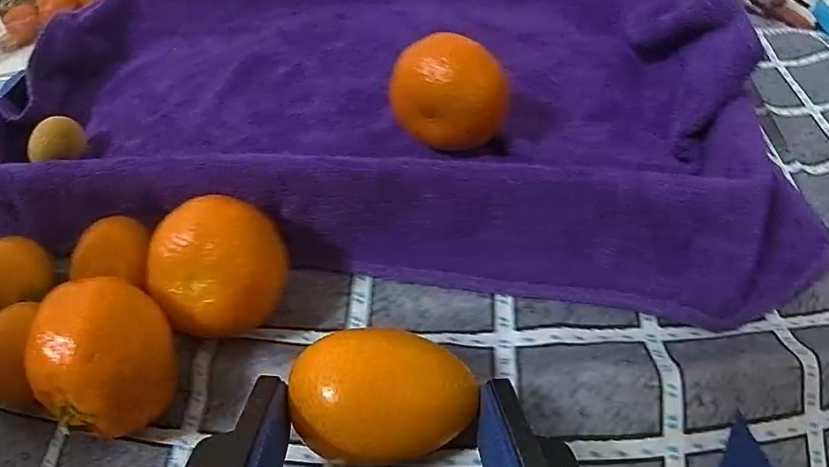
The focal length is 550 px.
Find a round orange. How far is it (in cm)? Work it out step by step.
Pixel: (448, 89)
Endpoints: (394, 65), (503, 119)
Apparent size = sqrt((503 - 394)^2 + (119 - 65)^2) = 122 px
True size ≈ 4.1 cm
Distance = focal length * true size / apparent size = 550 * 4.1 / 122 = 18.5 cm
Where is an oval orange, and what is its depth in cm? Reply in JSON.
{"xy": [383, 402], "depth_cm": 10.7}
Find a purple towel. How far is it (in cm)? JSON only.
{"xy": [285, 67], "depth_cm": 25.3}
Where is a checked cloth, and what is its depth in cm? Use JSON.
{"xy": [681, 402], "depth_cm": 11.7}
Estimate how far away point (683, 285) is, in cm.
13.5
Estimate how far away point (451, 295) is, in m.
0.159
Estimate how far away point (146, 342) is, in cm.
12.2
